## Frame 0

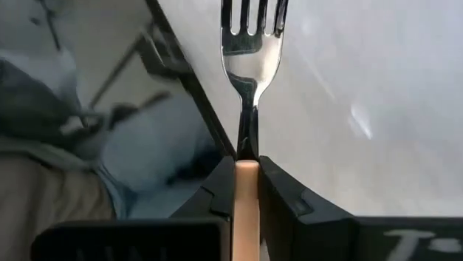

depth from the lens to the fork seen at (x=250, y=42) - 9.5 cm
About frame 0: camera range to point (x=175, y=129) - 31.9 cm
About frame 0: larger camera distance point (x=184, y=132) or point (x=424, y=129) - point (x=184, y=132)
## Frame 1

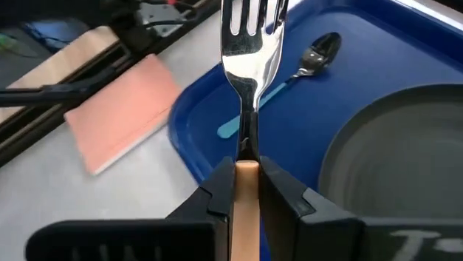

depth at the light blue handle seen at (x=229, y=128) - 32.8 cm
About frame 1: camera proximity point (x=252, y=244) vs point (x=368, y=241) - point (x=368, y=241)
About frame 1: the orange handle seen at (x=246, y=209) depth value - 9.1 cm
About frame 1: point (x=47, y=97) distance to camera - 37.3 cm
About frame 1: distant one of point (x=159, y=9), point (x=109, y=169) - point (x=159, y=9)
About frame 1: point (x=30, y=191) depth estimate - 37.2 cm
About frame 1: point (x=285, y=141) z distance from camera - 30.4 cm
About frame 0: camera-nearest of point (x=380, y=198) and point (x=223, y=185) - point (x=223, y=185)
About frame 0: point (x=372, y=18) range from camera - 18.6 cm
